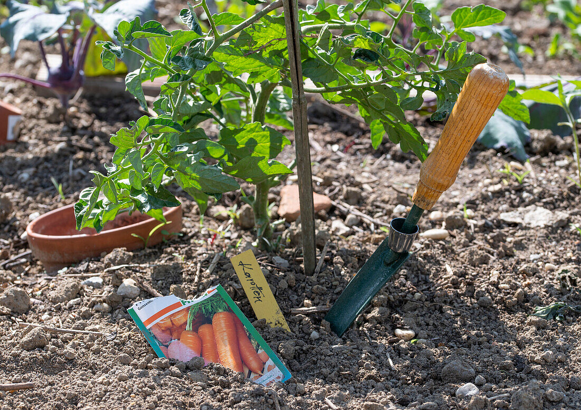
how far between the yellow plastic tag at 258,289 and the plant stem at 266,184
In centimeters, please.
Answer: 10.8 centimeters.
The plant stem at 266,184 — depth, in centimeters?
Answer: 74.1 centimeters.
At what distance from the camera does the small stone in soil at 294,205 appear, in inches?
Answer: 33.5 inches.
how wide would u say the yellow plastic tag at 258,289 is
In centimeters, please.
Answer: 2.1 centimeters.
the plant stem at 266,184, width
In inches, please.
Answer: 0.5 inches.
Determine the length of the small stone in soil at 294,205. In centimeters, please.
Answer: 5.6 centimeters.
